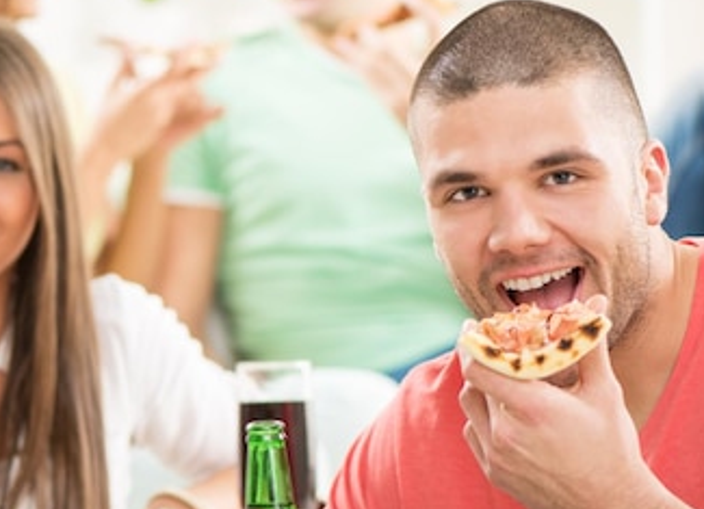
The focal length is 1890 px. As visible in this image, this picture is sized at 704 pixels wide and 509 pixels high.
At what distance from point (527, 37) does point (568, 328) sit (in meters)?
0.32

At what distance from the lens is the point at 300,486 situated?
2.11 m

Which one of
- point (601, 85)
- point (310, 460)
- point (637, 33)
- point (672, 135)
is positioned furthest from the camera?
point (637, 33)

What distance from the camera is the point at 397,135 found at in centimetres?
352

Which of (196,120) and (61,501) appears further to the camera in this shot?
(196,120)

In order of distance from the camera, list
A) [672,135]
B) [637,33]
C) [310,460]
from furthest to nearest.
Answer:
[637,33] → [672,135] → [310,460]

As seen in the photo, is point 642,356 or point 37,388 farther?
point 37,388

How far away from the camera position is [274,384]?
211cm

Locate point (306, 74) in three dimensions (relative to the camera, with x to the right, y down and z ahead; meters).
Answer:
(-0.09, -0.34, 3.58)

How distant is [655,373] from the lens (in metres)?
1.65

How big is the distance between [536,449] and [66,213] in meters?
1.12

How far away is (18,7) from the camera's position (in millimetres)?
3324

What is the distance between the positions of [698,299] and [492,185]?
0.21 m

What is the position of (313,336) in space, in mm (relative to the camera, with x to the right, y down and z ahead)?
(-69, 146, 3351)

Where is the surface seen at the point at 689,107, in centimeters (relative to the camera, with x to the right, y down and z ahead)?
(57, -25, 320)

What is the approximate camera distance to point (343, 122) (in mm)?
3506

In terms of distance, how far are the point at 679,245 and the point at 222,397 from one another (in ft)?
2.82

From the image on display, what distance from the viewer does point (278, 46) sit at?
3643 millimetres

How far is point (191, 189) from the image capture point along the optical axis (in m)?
3.43

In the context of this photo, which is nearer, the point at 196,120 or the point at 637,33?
the point at 196,120

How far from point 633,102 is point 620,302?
188mm

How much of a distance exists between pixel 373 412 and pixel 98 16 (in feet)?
6.83

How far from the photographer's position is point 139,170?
128 inches
